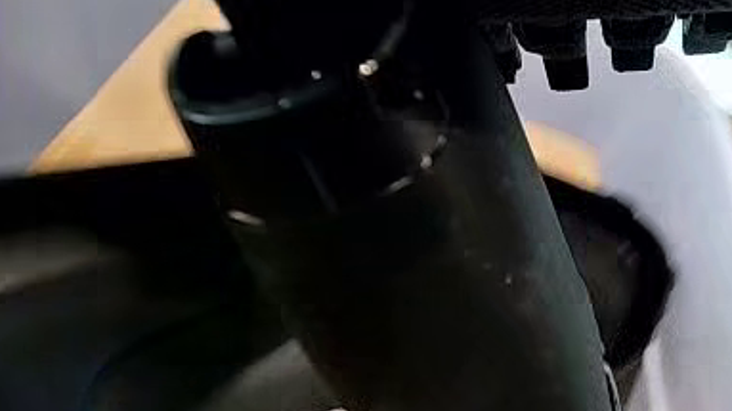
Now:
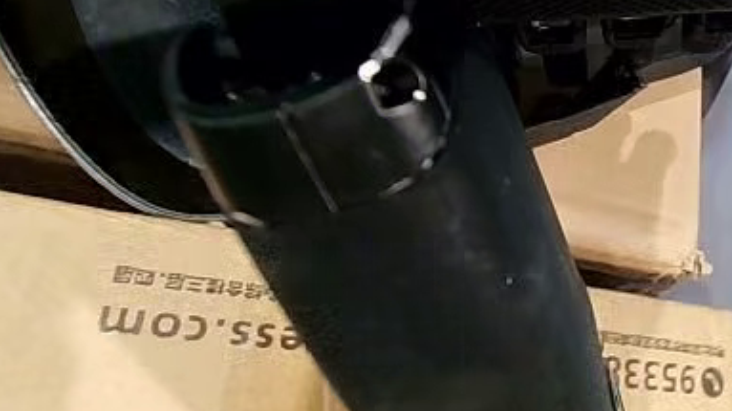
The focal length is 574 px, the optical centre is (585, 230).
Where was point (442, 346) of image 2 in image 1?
on the gripper
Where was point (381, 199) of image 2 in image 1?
on the gripper
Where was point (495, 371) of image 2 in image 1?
on the gripper
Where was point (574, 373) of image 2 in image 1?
on the gripper
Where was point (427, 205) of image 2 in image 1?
on the gripper
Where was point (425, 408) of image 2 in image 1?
on the gripper
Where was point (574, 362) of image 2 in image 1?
on the gripper
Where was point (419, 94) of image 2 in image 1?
on the gripper
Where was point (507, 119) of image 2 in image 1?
on the gripper
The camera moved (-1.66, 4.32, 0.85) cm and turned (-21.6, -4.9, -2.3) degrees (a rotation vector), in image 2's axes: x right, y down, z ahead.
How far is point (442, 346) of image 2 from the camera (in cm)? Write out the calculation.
Same point in image 1: it moves with the camera, so can't triangulate
Depth by eye: about 6.3 cm
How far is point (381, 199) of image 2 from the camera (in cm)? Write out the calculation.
Same point in image 1: it moves with the camera, so can't triangulate
Depth by eye: about 5.3 cm
